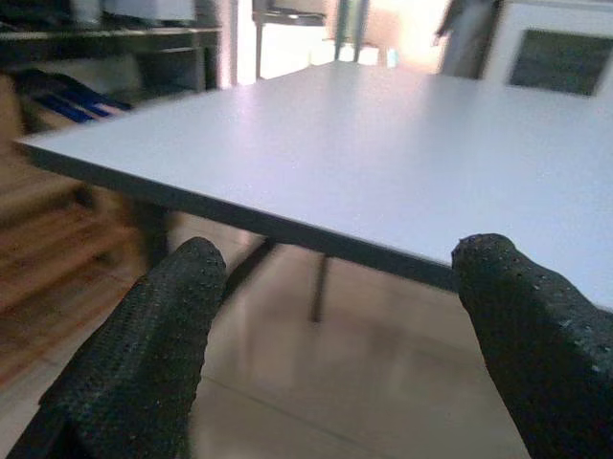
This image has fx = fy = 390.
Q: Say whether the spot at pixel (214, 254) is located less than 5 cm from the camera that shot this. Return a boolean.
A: false
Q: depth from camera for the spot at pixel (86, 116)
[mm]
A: 1029 mm
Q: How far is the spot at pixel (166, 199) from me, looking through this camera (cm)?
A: 30.0 cm
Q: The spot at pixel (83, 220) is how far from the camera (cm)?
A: 98.0 cm
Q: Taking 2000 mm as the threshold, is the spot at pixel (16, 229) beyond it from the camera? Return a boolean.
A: false
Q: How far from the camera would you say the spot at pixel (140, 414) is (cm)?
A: 6.0 cm
